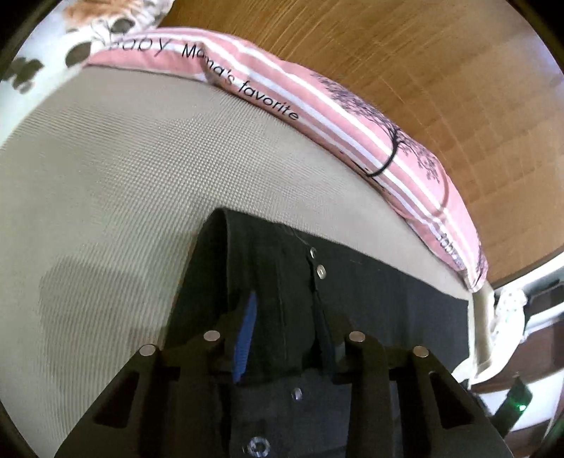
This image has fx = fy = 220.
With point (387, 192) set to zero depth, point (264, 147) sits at -81 millimetres.
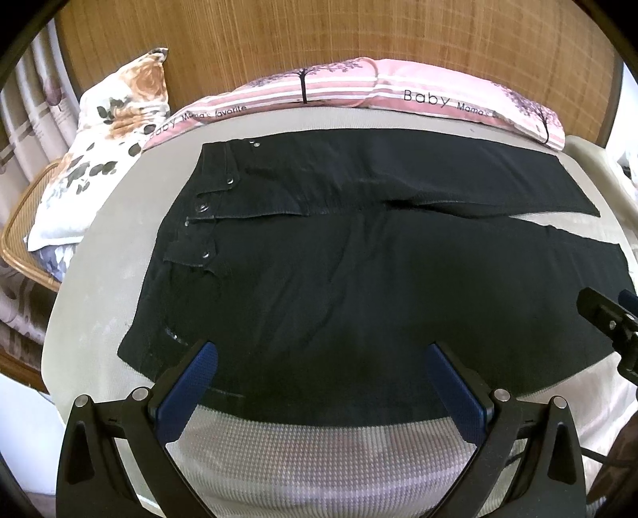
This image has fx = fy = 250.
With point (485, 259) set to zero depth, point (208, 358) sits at -110 millimetres.
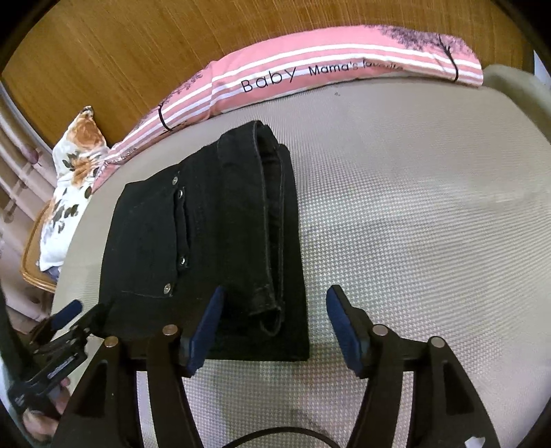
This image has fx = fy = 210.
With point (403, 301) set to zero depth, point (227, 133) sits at 43 millimetres.
